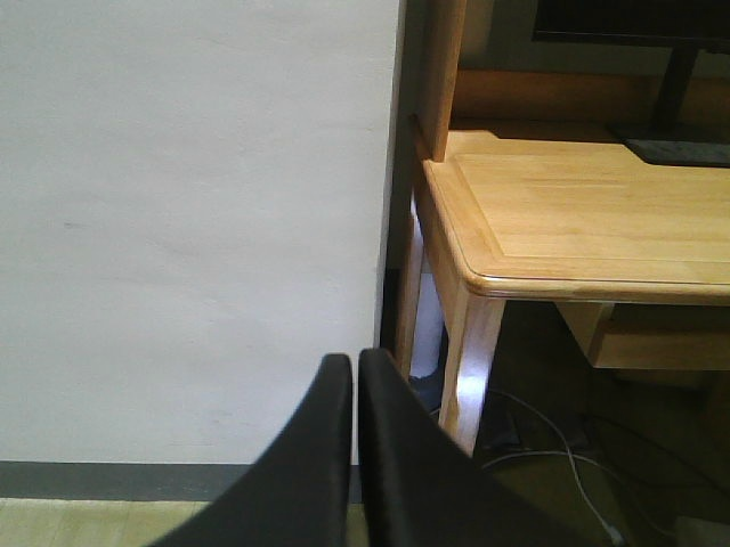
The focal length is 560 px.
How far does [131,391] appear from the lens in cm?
98.3

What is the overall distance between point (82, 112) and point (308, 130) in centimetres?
29.1

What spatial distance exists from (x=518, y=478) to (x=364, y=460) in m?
1.273

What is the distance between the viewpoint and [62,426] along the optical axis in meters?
1.023

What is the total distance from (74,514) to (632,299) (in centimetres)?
105.8

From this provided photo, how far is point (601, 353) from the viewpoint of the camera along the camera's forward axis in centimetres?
59.2

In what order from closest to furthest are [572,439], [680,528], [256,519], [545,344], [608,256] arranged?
[256,519] < [608,256] < [680,528] < [572,439] < [545,344]

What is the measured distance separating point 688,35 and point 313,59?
0.528 metres

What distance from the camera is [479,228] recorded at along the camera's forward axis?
0.620 metres

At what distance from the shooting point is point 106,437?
1.038m

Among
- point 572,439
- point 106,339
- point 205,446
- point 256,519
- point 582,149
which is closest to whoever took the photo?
point 256,519

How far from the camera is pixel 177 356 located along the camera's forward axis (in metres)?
0.946

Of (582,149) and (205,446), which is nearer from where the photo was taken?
(582,149)

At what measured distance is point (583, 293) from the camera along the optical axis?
1.766ft

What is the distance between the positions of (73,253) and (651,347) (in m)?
0.770

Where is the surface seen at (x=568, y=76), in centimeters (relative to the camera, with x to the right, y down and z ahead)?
(36.1, -29.0, 95.4)

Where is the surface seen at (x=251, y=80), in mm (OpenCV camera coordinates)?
(-129, -216, 722)

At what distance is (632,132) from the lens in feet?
2.988

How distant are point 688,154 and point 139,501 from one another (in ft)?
3.715

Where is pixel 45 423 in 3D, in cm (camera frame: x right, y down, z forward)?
(-55.0, 31.0, 101.9)

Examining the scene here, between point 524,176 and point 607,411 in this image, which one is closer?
point 524,176

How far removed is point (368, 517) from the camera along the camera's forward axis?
0.101m

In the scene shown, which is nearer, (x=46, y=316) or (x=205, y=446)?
(x=46, y=316)
